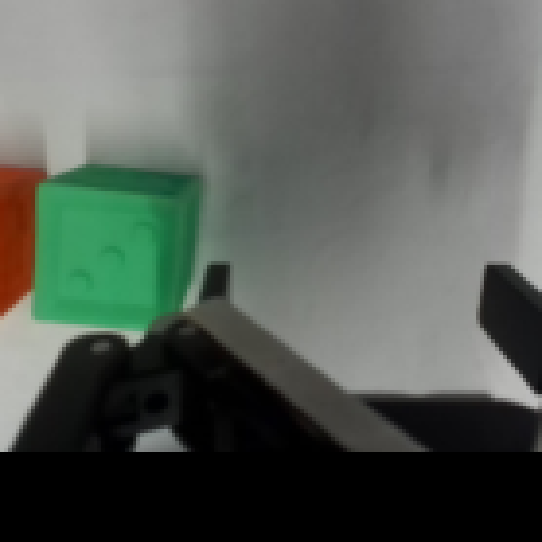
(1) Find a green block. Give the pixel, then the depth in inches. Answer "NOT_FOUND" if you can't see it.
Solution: (118, 243), 7 inches
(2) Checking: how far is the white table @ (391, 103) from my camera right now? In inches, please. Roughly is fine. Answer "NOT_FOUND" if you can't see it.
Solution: 8
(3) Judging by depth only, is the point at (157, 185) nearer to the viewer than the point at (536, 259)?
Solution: Yes
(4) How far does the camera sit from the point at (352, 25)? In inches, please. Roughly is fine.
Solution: 7
